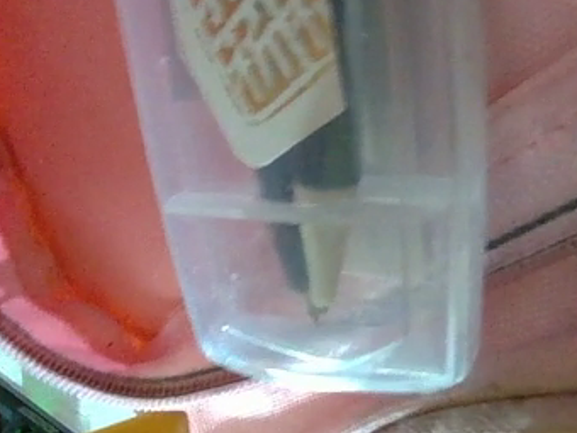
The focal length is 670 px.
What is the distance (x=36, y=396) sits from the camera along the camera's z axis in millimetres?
468

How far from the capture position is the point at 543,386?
75 millimetres

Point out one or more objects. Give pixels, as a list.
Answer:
- clear case (318, 87)

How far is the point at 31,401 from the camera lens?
476 mm

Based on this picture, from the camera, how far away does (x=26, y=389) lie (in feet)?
1.56
